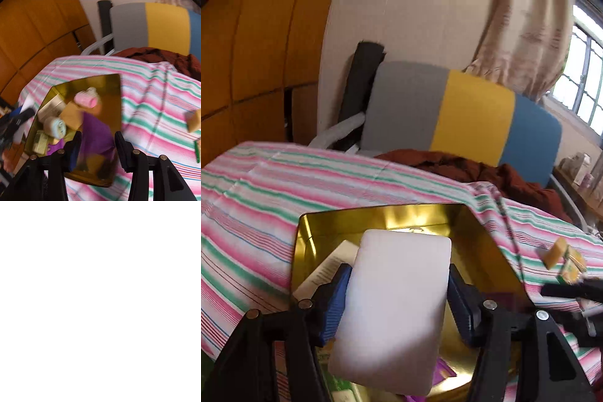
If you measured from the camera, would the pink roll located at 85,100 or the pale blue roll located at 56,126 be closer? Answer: The pale blue roll.
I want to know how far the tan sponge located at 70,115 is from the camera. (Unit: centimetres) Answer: Approximately 24.5 centimetres.
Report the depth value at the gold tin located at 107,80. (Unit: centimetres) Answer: Approximately 29.2 centimetres.
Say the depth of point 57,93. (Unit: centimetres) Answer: Approximately 36.8 centimetres.
